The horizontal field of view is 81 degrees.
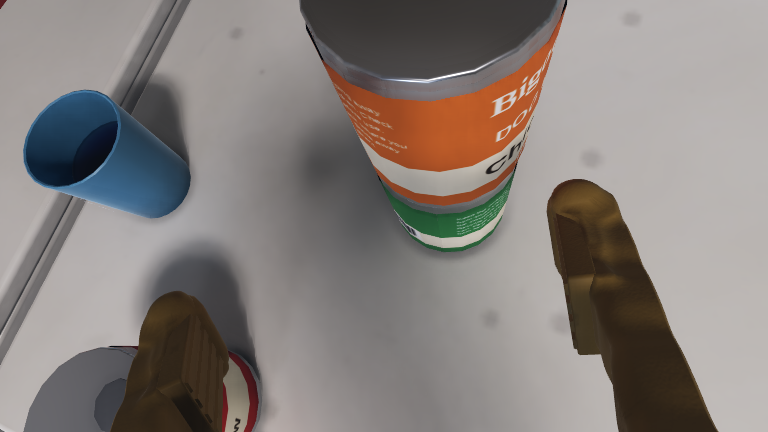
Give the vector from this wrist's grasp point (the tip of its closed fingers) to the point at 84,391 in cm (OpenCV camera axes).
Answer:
(-13.9, 6.4, 7.8)

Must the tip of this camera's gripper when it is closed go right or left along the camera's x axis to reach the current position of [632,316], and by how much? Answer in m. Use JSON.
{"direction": "right", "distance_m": 0.046}

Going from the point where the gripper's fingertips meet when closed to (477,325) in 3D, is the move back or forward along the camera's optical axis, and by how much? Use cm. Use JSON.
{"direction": "forward", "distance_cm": 15.7}

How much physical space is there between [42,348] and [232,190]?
0.600 feet

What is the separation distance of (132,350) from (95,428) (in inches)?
1.40

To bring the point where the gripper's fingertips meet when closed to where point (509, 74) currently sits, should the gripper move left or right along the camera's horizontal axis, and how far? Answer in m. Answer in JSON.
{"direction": "right", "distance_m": 0.034}

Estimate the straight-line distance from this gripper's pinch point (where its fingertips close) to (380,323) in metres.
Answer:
0.176

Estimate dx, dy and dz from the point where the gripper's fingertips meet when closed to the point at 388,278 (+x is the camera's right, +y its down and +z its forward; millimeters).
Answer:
(5, 25, 176)

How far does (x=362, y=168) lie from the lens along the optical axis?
33.7cm

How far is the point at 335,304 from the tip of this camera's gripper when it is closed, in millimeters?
184

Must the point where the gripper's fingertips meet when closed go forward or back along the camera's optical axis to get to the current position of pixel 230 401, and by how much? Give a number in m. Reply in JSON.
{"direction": "forward", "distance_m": 0.125}

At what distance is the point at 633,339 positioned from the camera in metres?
0.076

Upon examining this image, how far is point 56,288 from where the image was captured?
1.152ft

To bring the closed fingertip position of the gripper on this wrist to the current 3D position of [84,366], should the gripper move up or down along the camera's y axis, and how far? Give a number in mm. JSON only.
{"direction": "down", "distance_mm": 54}

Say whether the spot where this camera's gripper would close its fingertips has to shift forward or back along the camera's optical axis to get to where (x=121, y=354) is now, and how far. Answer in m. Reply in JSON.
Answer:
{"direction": "forward", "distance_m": 0.080}

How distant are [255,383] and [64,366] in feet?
0.365

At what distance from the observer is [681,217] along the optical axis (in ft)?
0.951

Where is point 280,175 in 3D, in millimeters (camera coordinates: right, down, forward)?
(-79, -31, 346)

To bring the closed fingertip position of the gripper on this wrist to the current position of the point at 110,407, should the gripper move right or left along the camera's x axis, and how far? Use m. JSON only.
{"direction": "left", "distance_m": 0.123}

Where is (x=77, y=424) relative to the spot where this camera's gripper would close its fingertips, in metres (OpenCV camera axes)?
(-0.139, 0.078, 0.074)
